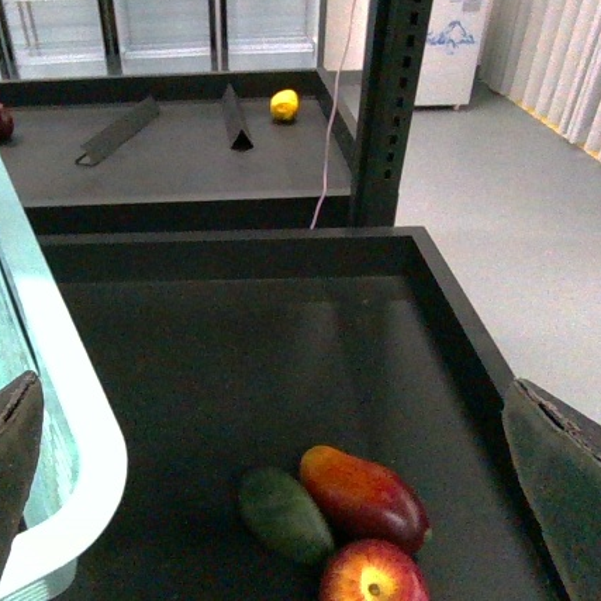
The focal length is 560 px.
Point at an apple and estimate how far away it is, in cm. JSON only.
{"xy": [370, 574], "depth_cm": 40.8}
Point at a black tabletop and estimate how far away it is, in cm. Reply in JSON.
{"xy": [269, 349], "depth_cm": 72.6}
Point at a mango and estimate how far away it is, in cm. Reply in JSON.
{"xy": [366, 496], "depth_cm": 48.3}
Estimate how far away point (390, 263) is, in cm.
80.7
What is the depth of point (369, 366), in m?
0.69
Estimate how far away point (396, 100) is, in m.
0.71
